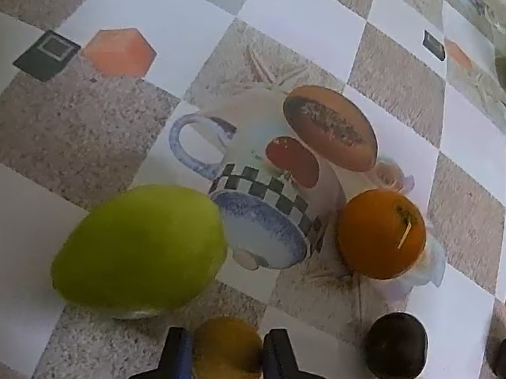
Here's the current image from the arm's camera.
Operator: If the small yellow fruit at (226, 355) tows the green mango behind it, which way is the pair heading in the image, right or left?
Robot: right
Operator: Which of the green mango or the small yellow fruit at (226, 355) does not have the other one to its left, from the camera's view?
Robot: the green mango
